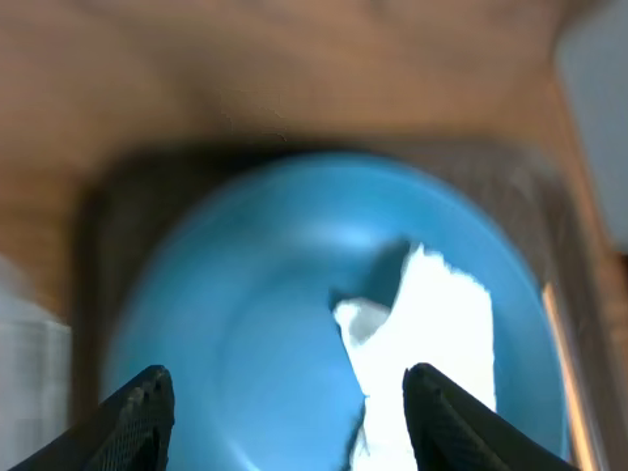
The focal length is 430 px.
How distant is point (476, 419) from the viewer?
6.9 cm

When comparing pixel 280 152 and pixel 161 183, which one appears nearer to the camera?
pixel 161 183

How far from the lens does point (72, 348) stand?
0.191 m

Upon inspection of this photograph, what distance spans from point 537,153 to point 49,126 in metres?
0.306

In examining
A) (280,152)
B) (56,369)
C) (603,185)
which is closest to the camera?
(56,369)

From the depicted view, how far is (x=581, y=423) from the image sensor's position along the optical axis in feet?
0.839

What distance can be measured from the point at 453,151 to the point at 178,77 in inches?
6.83

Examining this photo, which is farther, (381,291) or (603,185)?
(603,185)

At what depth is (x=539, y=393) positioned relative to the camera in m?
0.211

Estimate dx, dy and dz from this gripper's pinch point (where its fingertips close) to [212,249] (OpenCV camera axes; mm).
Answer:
(-42, -27, 104)

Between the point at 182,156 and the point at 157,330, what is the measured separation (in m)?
0.099

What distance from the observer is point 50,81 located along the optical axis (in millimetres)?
217

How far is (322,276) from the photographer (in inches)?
9.06

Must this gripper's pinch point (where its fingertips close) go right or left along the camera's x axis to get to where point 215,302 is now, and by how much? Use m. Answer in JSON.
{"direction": "left", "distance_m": 0.042}

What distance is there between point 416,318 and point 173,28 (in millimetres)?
213

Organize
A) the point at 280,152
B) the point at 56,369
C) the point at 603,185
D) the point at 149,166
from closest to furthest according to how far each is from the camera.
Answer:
the point at 56,369 → the point at 149,166 → the point at 280,152 → the point at 603,185

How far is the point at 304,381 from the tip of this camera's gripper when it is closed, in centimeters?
12.6

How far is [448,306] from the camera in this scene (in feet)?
0.726

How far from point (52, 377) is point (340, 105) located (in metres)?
0.214

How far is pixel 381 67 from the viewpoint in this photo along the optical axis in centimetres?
28.2

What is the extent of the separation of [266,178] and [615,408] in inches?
9.70

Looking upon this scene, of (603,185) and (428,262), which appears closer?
(428,262)

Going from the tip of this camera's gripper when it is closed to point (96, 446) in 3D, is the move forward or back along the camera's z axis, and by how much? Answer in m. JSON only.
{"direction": "back", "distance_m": 0.037}

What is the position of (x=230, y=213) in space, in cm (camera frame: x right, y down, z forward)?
(-3.8, -1.0, 19.4)

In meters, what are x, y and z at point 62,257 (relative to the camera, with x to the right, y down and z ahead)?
(-0.123, 0.011, 0.199)

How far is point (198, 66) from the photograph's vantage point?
0.802 ft

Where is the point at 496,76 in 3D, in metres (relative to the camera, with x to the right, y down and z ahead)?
(0.130, -0.113, 0.309)
